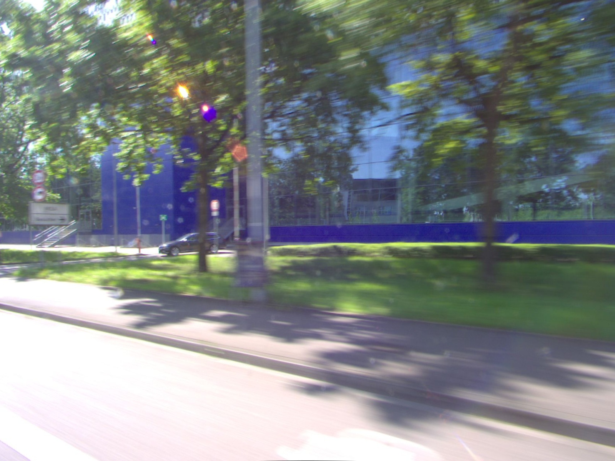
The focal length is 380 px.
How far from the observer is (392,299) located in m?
7.32

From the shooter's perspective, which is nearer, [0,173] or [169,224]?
[0,173]

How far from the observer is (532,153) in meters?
11.8

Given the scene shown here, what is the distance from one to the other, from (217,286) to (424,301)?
4963 mm

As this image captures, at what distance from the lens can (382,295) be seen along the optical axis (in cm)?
783

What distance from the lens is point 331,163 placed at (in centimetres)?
1792

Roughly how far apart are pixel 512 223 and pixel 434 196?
2360 cm

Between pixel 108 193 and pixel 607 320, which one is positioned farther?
pixel 108 193

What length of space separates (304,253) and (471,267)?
8.79 meters

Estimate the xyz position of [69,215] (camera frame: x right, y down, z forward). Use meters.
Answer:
(-9.84, -0.60, 15.60)

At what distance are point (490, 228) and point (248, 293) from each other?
5.82 metres

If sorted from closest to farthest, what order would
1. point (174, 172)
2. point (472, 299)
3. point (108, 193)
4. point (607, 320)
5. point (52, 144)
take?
point (607, 320), point (472, 299), point (52, 144), point (174, 172), point (108, 193)

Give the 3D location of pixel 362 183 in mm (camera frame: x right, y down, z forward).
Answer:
(4897, -3983, 33479)

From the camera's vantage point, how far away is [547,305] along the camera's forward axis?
668cm

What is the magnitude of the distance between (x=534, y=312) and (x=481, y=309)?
2.96 feet

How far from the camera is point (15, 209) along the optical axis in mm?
30323

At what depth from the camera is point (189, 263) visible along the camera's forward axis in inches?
703

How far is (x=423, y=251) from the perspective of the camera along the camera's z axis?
53.9 ft

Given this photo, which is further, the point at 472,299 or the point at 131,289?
the point at 131,289

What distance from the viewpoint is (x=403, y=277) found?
12.4 meters

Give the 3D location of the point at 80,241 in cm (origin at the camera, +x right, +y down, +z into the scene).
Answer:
(-2735, 123, 4547)

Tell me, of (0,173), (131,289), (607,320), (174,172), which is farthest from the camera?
(174,172)

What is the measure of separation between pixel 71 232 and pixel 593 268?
153ft
